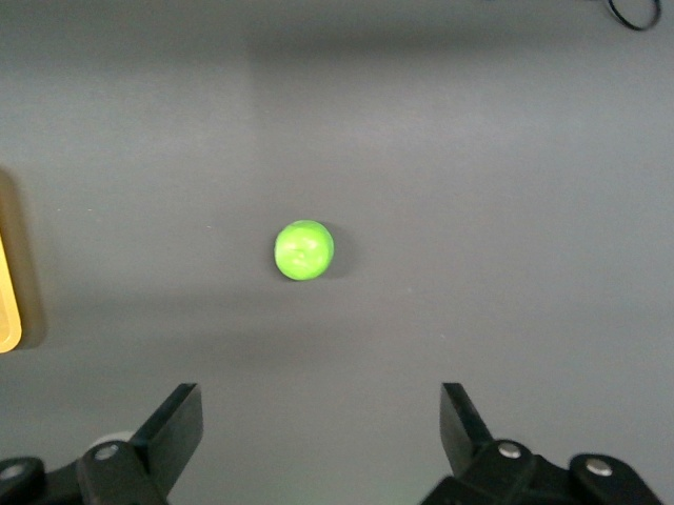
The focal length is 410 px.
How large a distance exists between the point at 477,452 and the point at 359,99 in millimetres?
490

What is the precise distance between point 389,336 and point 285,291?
0.16m

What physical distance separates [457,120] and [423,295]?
0.791ft

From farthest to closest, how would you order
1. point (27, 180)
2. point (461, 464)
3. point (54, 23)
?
point (27, 180) > point (54, 23) > point (461, 464)

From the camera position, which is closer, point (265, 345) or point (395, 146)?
point (395, 146)

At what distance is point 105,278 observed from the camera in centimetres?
57.3

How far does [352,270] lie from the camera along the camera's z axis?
572mm

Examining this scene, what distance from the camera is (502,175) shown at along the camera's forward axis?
21.55 inches

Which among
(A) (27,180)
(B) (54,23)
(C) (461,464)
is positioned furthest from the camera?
(A) (27,180)

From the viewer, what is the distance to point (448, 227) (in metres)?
0.56

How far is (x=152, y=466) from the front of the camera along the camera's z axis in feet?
0.38

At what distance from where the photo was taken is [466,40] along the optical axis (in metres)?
0.52

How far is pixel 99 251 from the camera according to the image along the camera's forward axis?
0.57 metres

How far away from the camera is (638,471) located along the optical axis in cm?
63.6

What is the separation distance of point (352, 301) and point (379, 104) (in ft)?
0.88

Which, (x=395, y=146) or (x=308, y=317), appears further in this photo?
(x=308, y=317)

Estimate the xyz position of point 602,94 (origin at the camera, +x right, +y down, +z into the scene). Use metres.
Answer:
(0.344, -0.210, 0.528)

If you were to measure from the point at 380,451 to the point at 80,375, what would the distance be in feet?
1.53

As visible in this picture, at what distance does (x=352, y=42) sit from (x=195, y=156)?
0.25m

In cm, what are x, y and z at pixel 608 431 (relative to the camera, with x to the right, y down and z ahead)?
(41.4, 27.5, 62.3)

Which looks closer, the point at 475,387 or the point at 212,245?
the point at 212,245

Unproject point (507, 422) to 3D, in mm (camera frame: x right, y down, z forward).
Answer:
(256, 258, 619)

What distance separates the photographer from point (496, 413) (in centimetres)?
61.6
